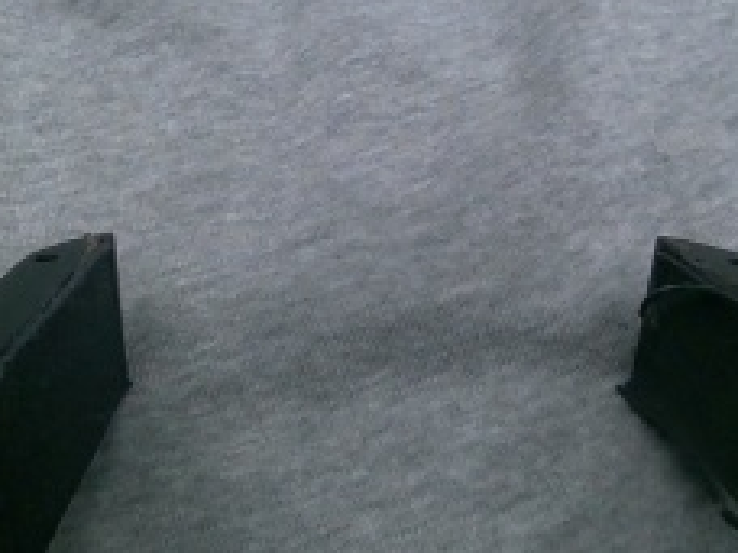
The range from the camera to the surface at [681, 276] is 8.3cm.
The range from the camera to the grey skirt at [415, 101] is 12.0cm.
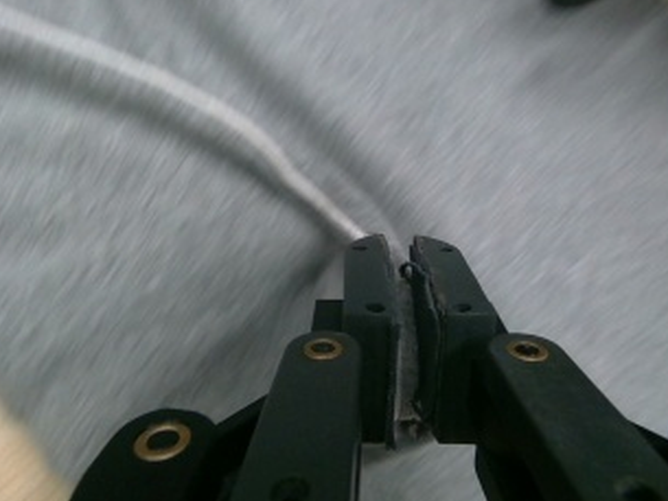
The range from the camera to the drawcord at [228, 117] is 16.2cm.
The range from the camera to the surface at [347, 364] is 6.9cm.
